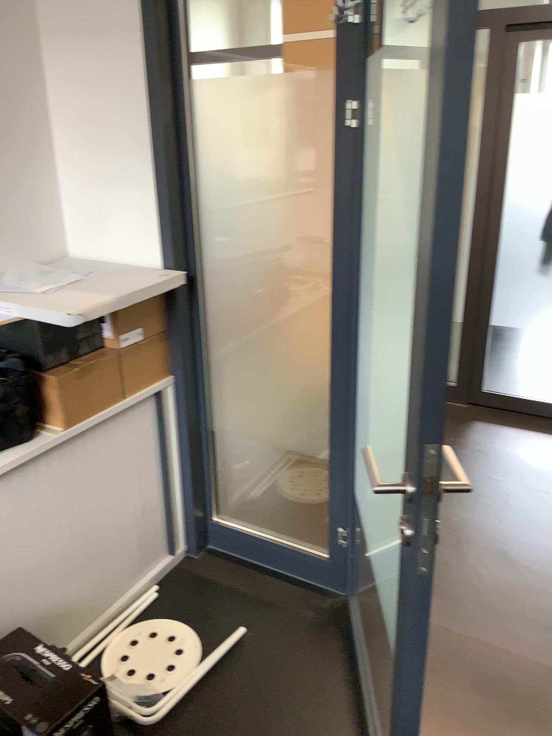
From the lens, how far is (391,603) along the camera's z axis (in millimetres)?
1526

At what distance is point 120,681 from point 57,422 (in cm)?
81

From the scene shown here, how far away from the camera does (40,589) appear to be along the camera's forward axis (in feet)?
6.01

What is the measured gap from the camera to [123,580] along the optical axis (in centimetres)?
219

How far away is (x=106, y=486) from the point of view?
2.03 meters

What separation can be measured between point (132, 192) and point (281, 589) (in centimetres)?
151

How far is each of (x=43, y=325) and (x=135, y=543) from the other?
892 mm

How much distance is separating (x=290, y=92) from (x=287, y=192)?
29cm

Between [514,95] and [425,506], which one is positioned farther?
[514,95]

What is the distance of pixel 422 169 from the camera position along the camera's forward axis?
0.85 metres

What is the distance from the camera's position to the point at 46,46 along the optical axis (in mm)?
2025

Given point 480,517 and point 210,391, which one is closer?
point 210,391

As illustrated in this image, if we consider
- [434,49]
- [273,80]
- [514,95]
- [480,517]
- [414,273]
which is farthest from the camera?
[514,95]

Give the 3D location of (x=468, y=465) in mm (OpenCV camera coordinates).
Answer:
(957, 523, 3020)

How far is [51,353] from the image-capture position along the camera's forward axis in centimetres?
179

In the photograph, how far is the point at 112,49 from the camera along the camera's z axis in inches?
75.0

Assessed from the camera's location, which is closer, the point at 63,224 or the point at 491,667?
the point at 491,667

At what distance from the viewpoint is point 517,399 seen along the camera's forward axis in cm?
354

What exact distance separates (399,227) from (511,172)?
71.3 inches

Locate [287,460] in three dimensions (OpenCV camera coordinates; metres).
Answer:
(0.06, 0.51, 3.12)

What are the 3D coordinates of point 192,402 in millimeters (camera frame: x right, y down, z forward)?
(-306, 159, 2277)

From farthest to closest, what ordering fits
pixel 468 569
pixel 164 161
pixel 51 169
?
pixel 468 569, pixel 51 169, pixel 164 161

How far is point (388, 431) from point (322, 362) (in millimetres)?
962
